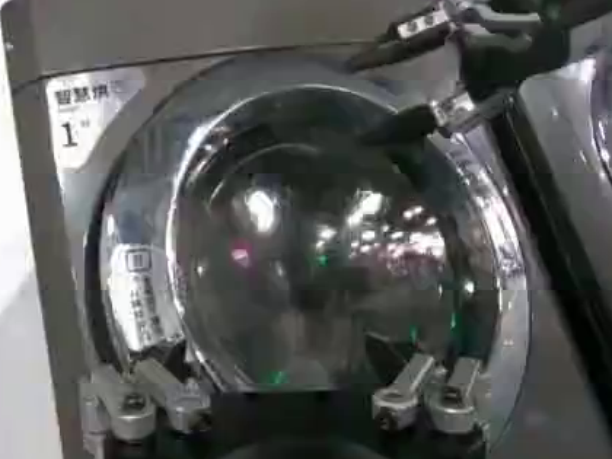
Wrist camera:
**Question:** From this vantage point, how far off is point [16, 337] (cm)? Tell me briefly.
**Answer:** Point [16, 337] lies at roughly 109.2cm from the camera.

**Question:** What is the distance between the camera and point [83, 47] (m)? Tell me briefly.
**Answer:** Point [83, 47] appears at a camera distance of 0.586m.

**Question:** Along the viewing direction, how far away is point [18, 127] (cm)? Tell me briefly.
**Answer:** The distance between the lens and point [18, 127] is 55.8cm.

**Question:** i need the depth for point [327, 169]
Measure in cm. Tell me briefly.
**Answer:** Point [327, 169] sits 60.4cm from the camera.

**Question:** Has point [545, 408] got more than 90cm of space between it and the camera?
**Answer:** Nope

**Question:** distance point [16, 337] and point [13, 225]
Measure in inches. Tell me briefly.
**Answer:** As the crow flies, point [16, 337] to point [13, 225] is 11.4in.

